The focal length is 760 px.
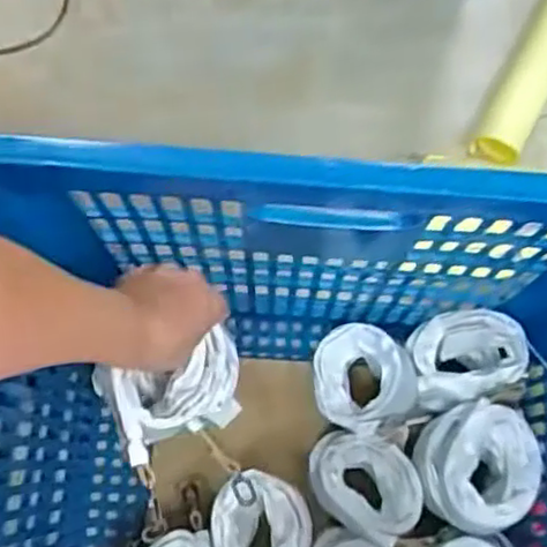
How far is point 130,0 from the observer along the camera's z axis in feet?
3.065

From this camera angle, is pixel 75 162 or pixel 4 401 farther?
pixel 4 401

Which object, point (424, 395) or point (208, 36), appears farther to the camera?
point (208, 36)

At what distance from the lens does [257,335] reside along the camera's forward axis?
2.729 feet

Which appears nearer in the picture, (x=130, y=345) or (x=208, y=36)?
(x=130, y=345)

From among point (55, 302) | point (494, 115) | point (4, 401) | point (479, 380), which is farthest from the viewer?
point (494, 115)

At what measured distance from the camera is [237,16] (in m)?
0.942

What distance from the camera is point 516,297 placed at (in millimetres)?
676

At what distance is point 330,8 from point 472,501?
607 mm

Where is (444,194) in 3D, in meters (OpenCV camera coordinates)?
(0.102, -0.047, 0.455)

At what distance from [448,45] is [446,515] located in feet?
1.831

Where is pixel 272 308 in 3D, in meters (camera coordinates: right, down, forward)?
(-0.001, 0.038, 0.825)

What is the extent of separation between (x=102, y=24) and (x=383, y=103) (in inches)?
14.13

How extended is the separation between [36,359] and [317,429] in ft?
1.488

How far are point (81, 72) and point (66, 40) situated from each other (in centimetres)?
4.0

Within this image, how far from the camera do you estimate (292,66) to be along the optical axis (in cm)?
94.9

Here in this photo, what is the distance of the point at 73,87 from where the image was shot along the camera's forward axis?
3.099 ft

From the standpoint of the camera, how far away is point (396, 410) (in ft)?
2.320

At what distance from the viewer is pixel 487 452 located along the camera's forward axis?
0.698 meters

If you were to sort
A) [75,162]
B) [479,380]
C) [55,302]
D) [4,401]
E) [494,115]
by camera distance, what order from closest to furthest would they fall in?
[55,302]
[75,162]
[4,401]
[479,380]
[494,115]

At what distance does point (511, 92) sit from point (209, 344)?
544 millimetres

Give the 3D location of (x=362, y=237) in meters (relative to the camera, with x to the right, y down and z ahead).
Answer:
(0.064, -0.026, 0.548)

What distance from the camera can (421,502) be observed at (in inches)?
27.52
